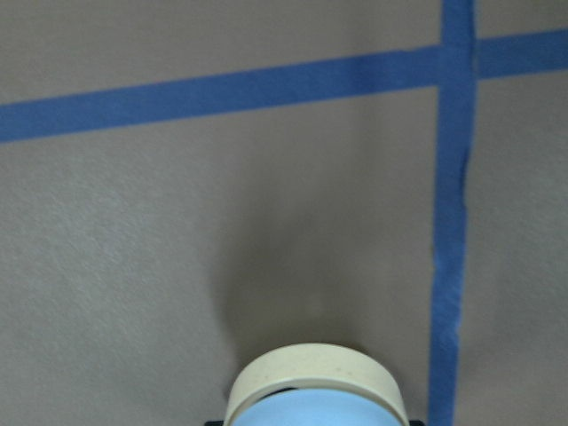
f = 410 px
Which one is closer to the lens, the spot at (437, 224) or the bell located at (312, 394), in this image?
The bell located at (312, 394).
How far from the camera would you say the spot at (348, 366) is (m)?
0.123 metres.
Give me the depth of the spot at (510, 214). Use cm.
13.4 centimetres.
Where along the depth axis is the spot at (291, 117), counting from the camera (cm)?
12.1 centimetres.
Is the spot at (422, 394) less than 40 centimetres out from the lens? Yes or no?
Yes.
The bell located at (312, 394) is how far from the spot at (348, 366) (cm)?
1.6 centimetres.
